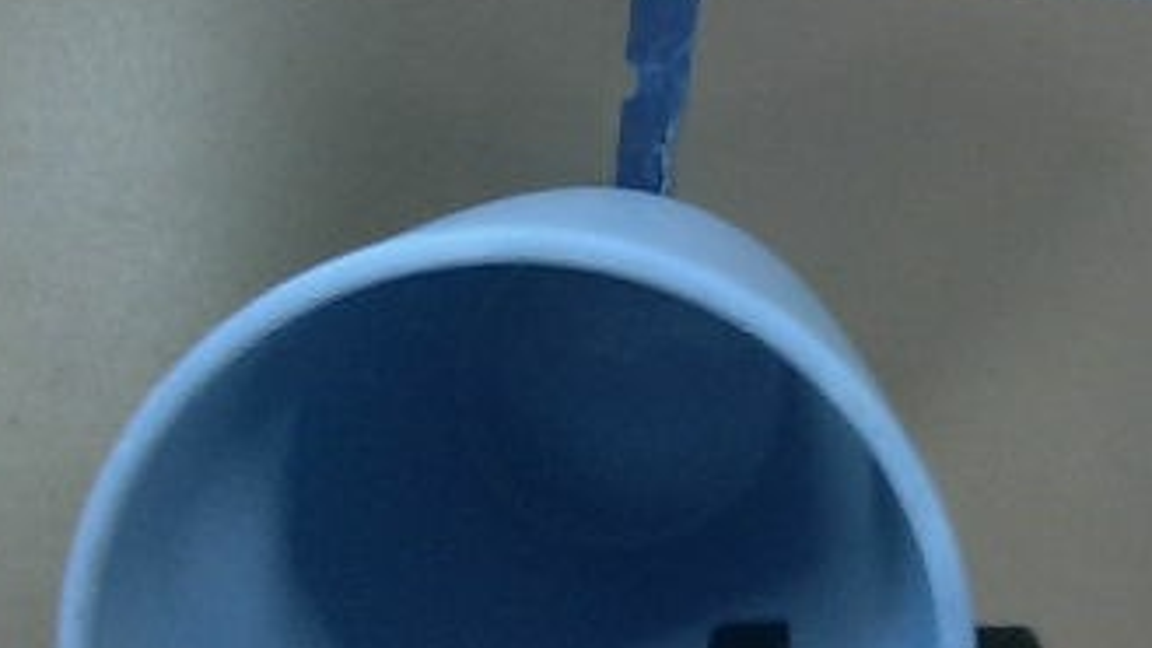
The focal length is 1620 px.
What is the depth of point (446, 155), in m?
0.239
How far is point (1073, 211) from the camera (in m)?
0.243
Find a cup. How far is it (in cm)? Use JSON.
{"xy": [421, 537], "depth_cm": 21.1}
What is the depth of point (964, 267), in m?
0.244
